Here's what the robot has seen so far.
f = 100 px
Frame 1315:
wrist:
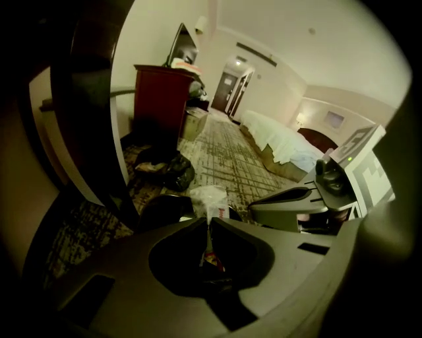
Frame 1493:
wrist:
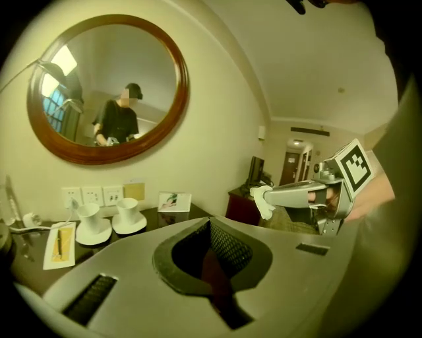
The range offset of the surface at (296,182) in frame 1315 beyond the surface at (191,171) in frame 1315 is 0.66 m.
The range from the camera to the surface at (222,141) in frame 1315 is 1.55 m.
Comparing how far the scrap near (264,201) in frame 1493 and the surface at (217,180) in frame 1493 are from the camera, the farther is the surface at (217,180) in frame 1493.
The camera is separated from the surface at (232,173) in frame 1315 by 0.99 m.
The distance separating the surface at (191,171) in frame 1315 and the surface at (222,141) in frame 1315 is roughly 1.01 m.
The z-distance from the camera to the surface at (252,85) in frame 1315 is 2.58 m.
